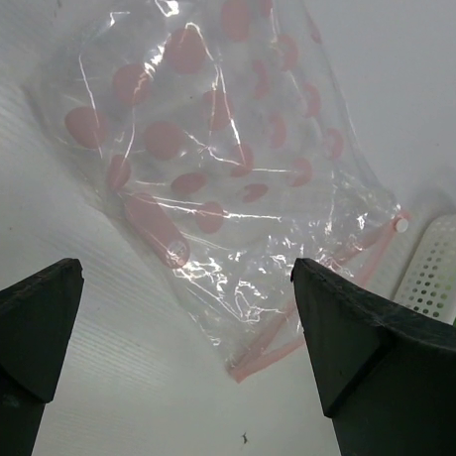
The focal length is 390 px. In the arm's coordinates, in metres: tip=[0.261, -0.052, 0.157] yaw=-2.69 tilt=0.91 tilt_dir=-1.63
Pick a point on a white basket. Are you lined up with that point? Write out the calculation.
White basket: at (435, 282)
Where the gripper would land, going straight down: (81, 224)
Offset right in the picture ~ 0.405 m
Offset up in the picture ~ -0.097 m
Picture right, in the arm's axes = (cos(yaw), sin(yaw)) = (cos(-2.69), sin(-2.69)) = (-0.900, -0.436)
Picture up, in the arm's axes = (-sin(yaw), cos(yaw)) = (0.436, -0.900)
Move = offset right * picture right + offset up * picture up = 0.405 * (-0.900, -0.436) + (-0.097) * (0.436, -0.900) = (-0.407, -0.089) m
Goal = tip + move = (0.261, -0.052) + (-0.407, -0.089) = (-0.146, -0.141) m
Length of the move = sqrt((-0.407)**2 + (-0.089)**2) = 0.417 m
Lined up (within 0.02 m)? 0.417 >= 0.02, so no
